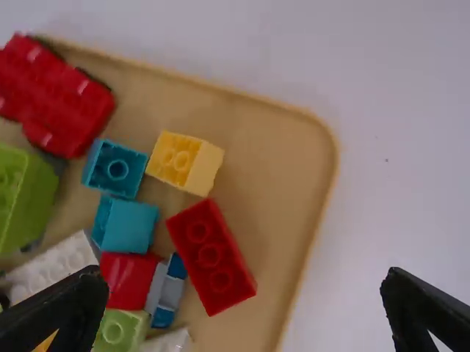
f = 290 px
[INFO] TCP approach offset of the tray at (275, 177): 106 millimeters
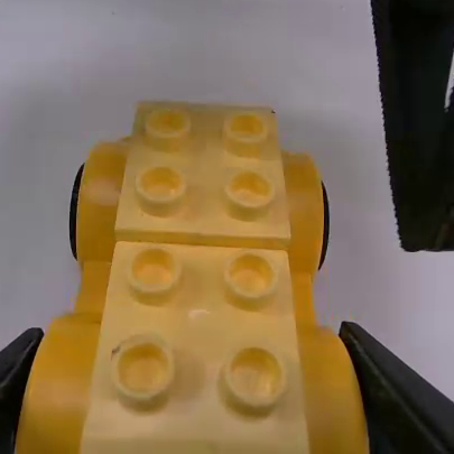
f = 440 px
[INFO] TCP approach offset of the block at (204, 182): 8 millimeters
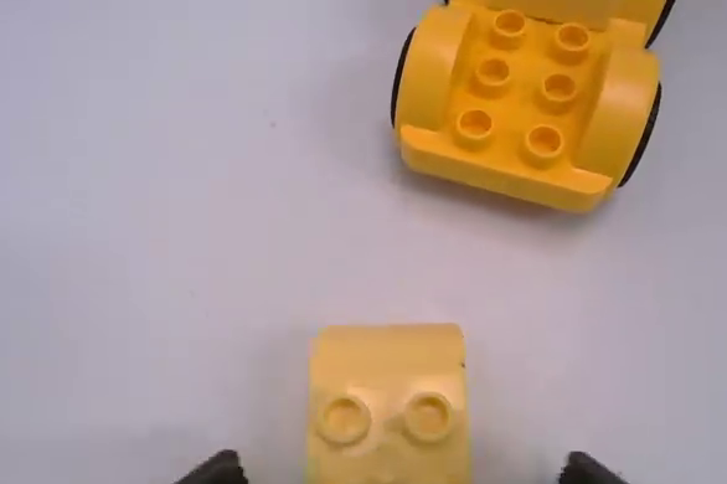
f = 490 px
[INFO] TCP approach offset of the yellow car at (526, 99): 56 millimeters
